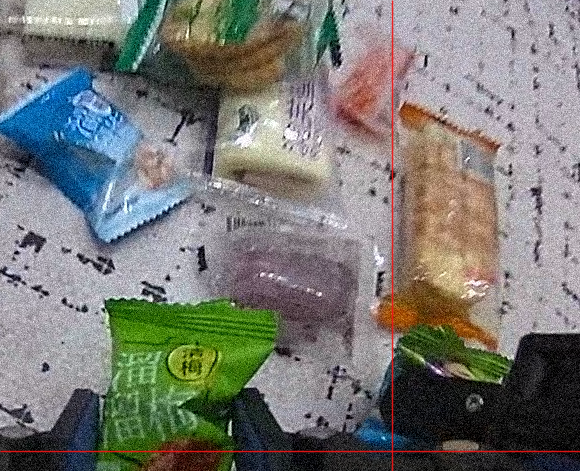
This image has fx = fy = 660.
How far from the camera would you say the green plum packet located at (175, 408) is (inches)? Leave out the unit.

5.4

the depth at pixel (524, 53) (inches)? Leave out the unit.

15.2

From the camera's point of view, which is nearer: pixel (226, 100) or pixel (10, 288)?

pixel (10, 288)

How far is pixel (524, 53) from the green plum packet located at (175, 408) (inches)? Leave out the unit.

13.4

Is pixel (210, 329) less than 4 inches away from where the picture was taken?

no

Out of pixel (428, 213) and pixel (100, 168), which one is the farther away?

pixel (428, 213)

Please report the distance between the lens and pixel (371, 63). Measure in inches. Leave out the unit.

11.4

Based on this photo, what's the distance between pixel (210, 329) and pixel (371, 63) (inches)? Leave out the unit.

7.1

